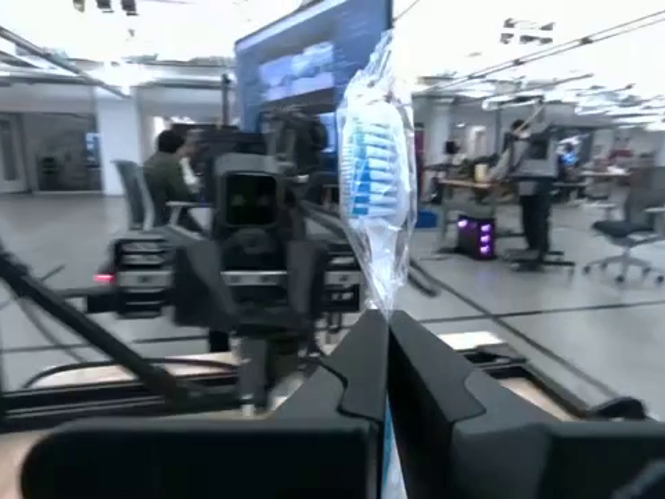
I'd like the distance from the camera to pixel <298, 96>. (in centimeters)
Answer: 112.7 centimeters.
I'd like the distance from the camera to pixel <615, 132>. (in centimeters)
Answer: 522.9 centimeters.
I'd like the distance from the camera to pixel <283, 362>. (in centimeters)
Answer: 61.4 centimeters.
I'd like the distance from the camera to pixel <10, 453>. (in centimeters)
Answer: 50.9 centimeters.
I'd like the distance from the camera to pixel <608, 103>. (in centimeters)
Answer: 517.3 centimeters.
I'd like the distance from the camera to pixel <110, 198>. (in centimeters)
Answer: 550.2 centimeters.
